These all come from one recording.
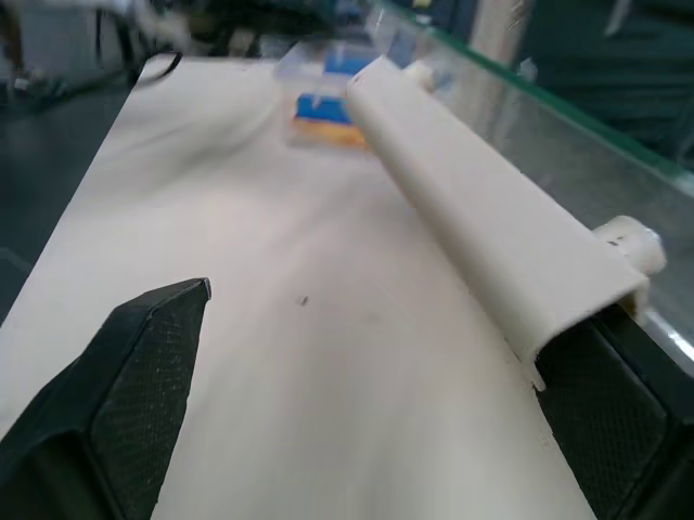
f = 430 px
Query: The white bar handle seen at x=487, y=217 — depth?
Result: 8.9 cm
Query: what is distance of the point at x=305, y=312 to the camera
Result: 22.4 cm
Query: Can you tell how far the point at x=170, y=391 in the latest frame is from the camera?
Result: 7.7 cm
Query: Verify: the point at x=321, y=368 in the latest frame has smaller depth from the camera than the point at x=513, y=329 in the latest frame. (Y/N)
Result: N
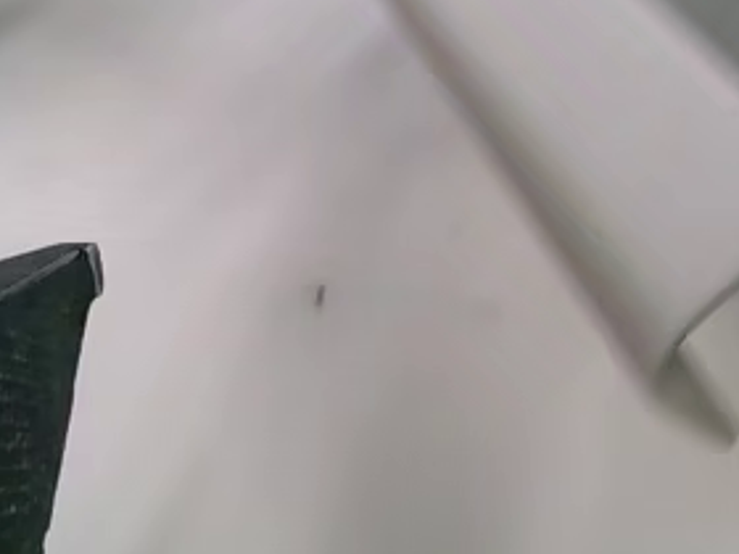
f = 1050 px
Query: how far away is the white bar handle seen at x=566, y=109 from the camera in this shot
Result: 11.1 cm
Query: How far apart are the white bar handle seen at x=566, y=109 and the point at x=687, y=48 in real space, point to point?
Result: 1.4 cm
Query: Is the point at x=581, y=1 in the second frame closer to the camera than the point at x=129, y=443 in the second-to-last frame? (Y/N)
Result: N
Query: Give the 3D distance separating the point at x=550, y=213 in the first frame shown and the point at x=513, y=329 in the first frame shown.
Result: 2.4 cm
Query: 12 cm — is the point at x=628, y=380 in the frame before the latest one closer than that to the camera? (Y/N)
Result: Y
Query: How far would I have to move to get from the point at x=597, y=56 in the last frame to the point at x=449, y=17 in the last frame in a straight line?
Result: 2.7 cm
